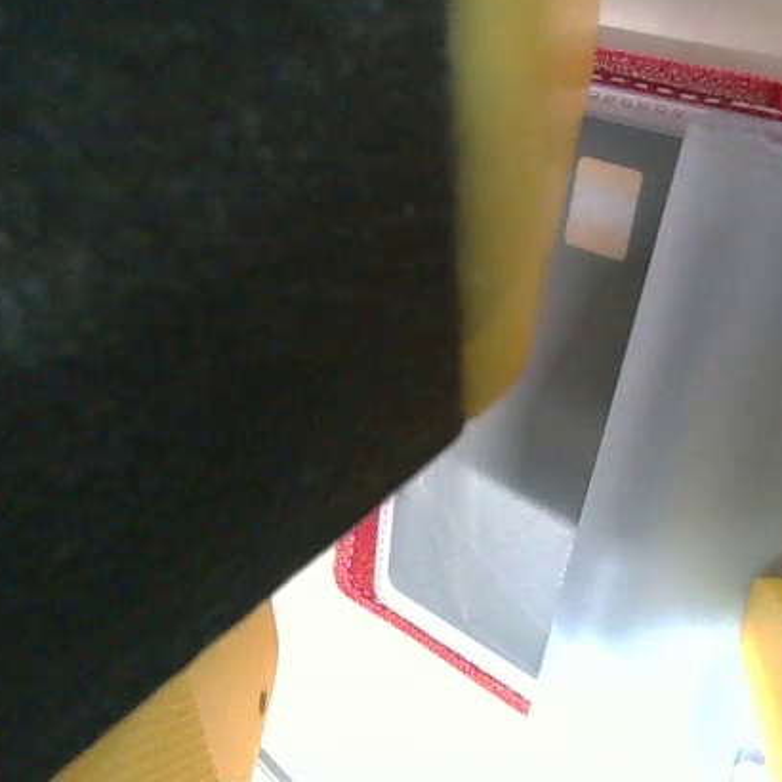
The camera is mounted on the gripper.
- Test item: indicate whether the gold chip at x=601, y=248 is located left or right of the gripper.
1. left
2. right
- 2. right
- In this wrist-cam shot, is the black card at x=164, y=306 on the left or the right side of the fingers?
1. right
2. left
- 2. left
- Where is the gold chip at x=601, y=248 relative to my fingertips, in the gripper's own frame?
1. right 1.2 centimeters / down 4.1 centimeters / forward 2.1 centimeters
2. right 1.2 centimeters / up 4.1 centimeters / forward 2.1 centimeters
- 2. right 1.2 centimeters / up 4.1 centimeters / forward 2.1 centimeters
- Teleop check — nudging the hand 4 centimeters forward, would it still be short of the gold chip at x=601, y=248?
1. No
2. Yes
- 1. No
